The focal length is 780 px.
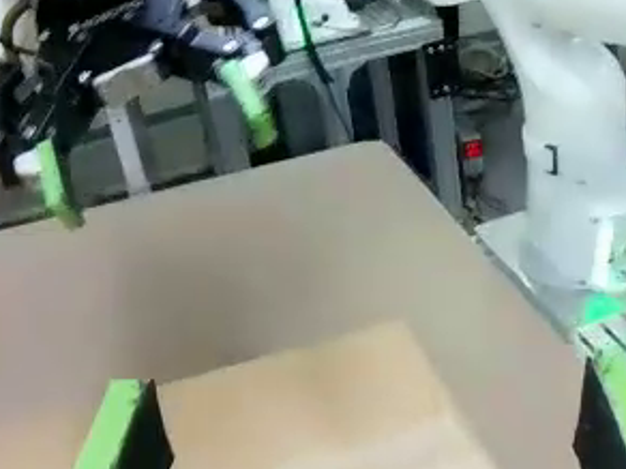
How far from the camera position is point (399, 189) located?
0.81 meters

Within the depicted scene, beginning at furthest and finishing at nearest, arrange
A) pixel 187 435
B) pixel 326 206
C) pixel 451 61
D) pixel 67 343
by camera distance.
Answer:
pixel 451 61, pixel 326 206, pixel 67 343, pixel 187 435

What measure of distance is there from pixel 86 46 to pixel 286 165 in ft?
1.78

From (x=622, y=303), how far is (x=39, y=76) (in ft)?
2.12

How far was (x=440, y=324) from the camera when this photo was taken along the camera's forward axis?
0.61 m

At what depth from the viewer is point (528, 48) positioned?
738mm

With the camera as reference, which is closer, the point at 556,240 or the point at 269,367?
the point at 269,367

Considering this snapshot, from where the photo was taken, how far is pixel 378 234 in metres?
0.74

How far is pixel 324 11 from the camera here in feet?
5.74

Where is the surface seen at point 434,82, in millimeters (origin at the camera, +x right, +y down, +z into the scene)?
(290, -361, 1819)

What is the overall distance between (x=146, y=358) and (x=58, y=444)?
0.22 metres

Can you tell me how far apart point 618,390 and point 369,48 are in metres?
1.68

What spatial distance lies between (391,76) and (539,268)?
1.25 metres

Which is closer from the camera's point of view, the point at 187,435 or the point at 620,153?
the point at 187,435

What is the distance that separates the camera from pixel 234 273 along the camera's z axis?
0.72 m

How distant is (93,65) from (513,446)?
0.35 m

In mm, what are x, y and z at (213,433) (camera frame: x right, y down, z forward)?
(-52, 106, 401)

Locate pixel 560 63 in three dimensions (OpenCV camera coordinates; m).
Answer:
(0.244, -0.165, 0.725)

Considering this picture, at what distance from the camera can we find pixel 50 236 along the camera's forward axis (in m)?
0.83

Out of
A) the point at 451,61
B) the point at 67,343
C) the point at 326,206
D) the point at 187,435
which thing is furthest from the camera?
the point at 451,61

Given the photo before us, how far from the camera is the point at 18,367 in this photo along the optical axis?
2.083ft

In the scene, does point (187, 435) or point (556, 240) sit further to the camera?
point (556, 240)

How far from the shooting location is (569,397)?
0.51 meters
